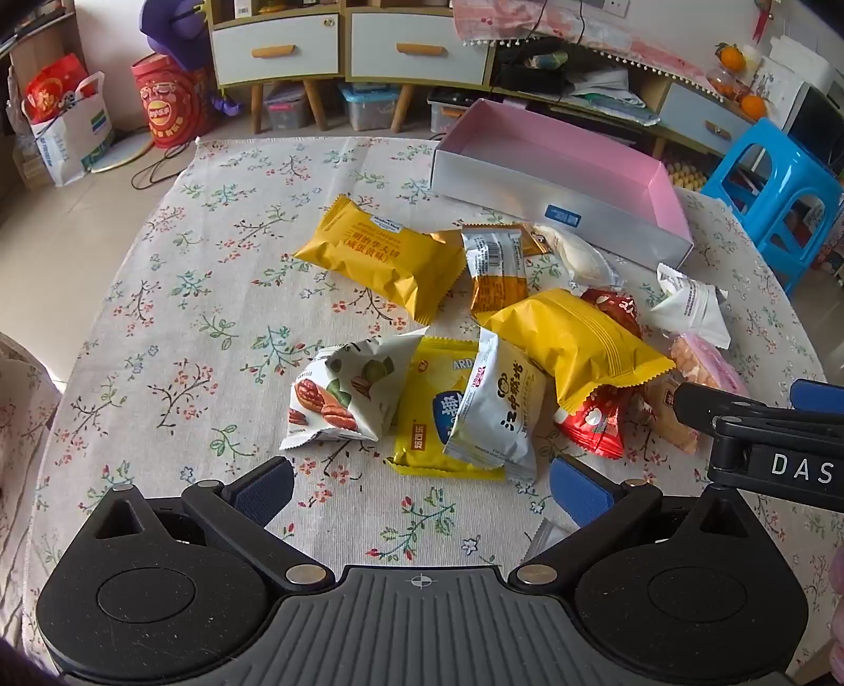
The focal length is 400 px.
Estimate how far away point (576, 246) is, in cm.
27.3
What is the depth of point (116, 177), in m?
0.919
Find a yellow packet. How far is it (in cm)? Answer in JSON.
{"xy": [409, 267], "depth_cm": 25.5}
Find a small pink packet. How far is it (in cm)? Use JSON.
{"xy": [699, 360], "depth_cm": 23.0}
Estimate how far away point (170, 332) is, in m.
0.253
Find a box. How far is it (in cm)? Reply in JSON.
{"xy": [552, 163], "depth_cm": 41.4}
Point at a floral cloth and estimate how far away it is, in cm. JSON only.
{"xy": [209, 320], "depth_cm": 26.3}
